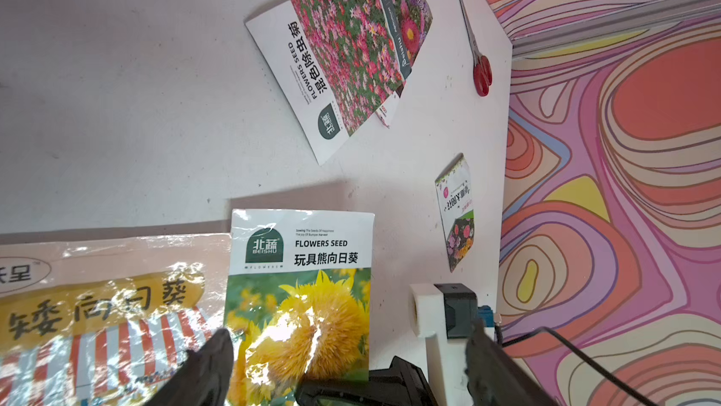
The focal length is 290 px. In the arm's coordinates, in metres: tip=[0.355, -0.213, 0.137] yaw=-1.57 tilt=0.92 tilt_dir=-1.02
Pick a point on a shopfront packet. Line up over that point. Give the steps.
Shopfront packet: pixel (82, 311)
Going straight down, the gripper lands at: (200, 265)
Gap right in the picture ≈ -0.054 m
Gap up in the picture ≈ -0.008 m
Picture right, in the arm's axes = (cos(yaw), sin(yaw)) = (cos(-1.57), sin(-1.57)) = (0.001, -1.000)
Picture up, in the arm's axes = (-sin(yaw), cos(yaw)) = (1.000, 0.001)
Move = gap right × picture right + gap up × picture up = -0.054 × (0.001, -1.000) + (-0.008) × (1.000, 0.001) = (-0.008, 0.054) m
Goal = tip + move = (0.355, -0.213) + (-0.008, 0.054) = (0.347, -0.159) m
Length of the move = √((-0.008)² + 0.054²) = 0.055 m
Lined up already (within 0.02 m)? 0.055 ≥ 0.02, so no
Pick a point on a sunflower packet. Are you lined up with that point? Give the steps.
Sunflower packet: pixel (303, 276)
Going straight down, the gripper lands at: (200, 265)
Gap right in the picture ≈ 0.067 m
Gap up in the picture ≈ -0.019 m
Picture right, in the arm's axes = (cos(yaw), sin(yaw)) = (cos(-1.57), sin(-1.57)) = (0.001, -1.000)
Picture up, in the arm's axes = (-sin(yaw), cos(yaw)) = (1.000, 0.001)
Move = gap right × picture right + gap up × picture up = 0.067 × (0.001, -1.000) + (-0.019) × (1.000, 0.001) = (-0.019, -0.067) m
Goal = tip + move = (0.355, -0.213) + (-0.019, -0.067) = (0.336, -0.280) m
Length of the move = √((-0.019)² + (-0.067)²) = 0.070 m
Lined up (within 0.02 m)? 0.070 ≥ 0.02, so no
